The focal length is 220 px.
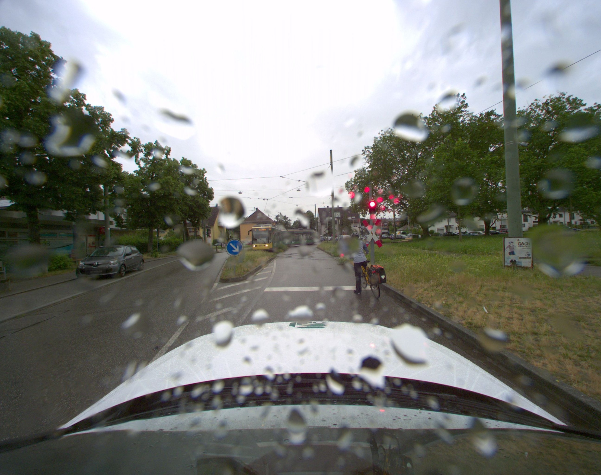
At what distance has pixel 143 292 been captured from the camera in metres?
7.40

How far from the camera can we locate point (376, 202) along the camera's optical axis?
119ft

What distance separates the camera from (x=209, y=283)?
8.40 meters

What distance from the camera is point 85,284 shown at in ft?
29.9

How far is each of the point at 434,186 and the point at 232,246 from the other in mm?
20703

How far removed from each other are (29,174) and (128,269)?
9.17 m

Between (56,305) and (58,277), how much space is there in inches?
262

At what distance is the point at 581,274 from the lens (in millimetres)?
6260

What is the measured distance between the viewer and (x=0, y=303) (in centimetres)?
658

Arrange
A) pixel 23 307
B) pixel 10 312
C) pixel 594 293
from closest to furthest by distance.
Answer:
pixel 594 293
pixel 10 312
pixel 23 307

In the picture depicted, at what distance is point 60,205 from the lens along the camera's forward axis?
13.5 metres

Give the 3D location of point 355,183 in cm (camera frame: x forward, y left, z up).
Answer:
(970, -218, 226)

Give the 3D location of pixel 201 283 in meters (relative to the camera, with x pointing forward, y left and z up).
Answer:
(8.26, 3.80, -1.72)

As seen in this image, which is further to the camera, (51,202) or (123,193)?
(123,193)

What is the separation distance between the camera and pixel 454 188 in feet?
67.8

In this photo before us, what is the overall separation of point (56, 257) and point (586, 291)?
72.6 ft

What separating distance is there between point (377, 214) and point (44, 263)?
38031 mm

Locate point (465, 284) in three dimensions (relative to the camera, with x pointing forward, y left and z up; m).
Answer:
(5.75, -4.10, -1.23)

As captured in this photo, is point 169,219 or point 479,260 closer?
point 479,260

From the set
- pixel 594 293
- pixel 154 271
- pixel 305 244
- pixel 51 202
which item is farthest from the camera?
pixel 305 244

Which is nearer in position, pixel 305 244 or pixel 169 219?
pixel 169 219

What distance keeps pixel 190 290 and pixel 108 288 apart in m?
3.61

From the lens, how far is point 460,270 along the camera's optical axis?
21.7 ft
